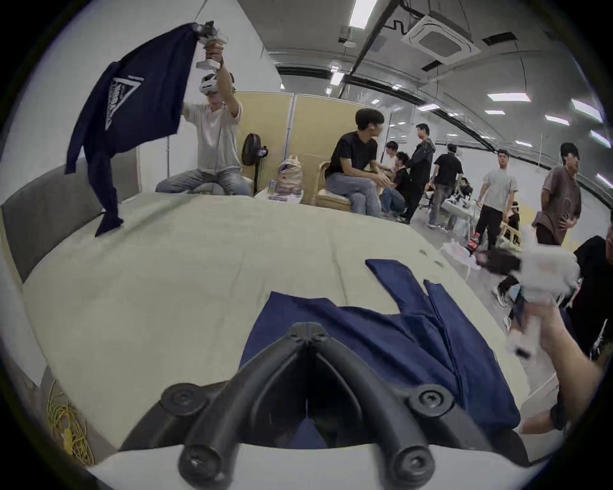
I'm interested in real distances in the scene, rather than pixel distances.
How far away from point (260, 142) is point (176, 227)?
134.2 cm

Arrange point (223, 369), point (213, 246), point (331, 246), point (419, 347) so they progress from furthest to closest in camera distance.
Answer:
point (331, 246) > point (213, 246) > point (419, 347) > point (223, 369)

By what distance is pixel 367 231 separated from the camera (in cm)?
84.6

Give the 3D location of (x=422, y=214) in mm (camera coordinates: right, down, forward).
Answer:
(2721, -741, 3676)

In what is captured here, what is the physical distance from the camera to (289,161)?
1769 millimetres

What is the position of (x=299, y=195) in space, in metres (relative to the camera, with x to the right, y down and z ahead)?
(-0.068, -0.501, 1.747)

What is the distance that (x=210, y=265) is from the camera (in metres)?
0.453

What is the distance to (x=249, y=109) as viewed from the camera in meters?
1.525

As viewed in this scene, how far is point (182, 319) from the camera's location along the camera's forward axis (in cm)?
29.6

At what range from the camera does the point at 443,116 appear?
15.008 ft

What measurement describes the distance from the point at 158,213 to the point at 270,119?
1540mm

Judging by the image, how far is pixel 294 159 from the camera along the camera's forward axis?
1796 millimetres

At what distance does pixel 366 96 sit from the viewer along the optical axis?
5.249 metres

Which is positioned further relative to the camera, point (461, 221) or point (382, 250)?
point (461, 221)

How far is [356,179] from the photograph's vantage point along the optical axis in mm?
1338

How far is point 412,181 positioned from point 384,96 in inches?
230.08

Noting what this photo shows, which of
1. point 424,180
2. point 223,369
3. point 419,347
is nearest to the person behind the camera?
point 223,369

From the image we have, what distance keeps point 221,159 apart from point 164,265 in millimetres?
1022

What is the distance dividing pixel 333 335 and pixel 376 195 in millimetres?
1259

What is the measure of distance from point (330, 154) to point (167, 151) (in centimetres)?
167.1

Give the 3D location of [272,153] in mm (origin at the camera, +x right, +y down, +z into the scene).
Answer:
(-373, -1001, 1787)

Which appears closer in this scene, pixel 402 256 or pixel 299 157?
pixel 402 256

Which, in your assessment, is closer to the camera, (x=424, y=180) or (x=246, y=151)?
(x=246, y=151)
